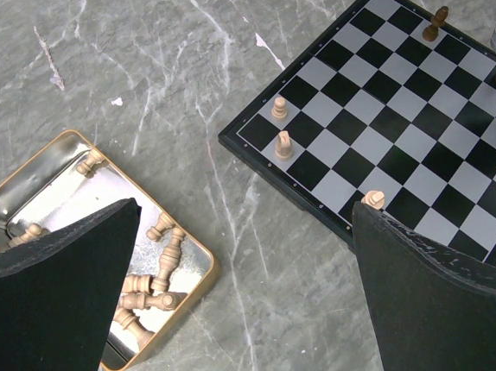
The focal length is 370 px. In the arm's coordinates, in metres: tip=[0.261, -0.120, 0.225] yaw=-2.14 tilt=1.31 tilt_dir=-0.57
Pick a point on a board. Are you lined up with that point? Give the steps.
Board: pixel (396, 124)
Going straight down, the gripper lands at: (252, 279)
Gap right in the image ≈ 0.145 m
Gap up in the image ≈ 0.152 m
Image right, in the arm's axes = (cos(yaw), sin(yaw)) = (cos(-2.14), sin(-2.14)) = (-0.539, -0.842)
Image up, in the arm's axes = (-sin(yaw), cos(yaw)) = (0.842, -0.539)
Move = gap right · image right + gap up · image up = 0.145 · (-0.539, -0.842) + 0.152 · (0.842, -0.539) = (0.050, -0.204) m
Goal = tip + move = (0.261, -0.120) + (0.050, -0.204) = (0.311, -0.324) m
Distance to move = √(0.050² + (-0.204)²) = 0.210 m
Lined up (within 0.02 m)? 0.210 ≥ 0.02, so no
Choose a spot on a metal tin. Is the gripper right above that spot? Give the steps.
Metal tin: pixel (47, 196)
Going straight down, the gripper lands at: (252, 279)
Gap right in the image ≈ -0.204 m
Gap up in the image ≈ 0.075 m
Image right, in the arm's axes = (cos(yaw), sin(yaw)) = (cos(-2.14), sin(-2.14)) = (-0.539, -0.842)
Image up, in the arm's axes = (-sin(yaw), cos(yaw)) = (0.842, -0.539)
Move = gap right · image right + gap up · image up = -0.204 · (-0.539, -0.842) + 0.075 · (0.842, -0.539) = (0.173, 0.131) m
Goal = tip + move = (0.261, -0.120) + (0.173, 0.131) = (0.434, 0.011) m
Distance to move = √(0.173² + 0.131²) = 0.217 m
Lined up (within 0.02 m)? 0.217 ≥ 0.02, so no
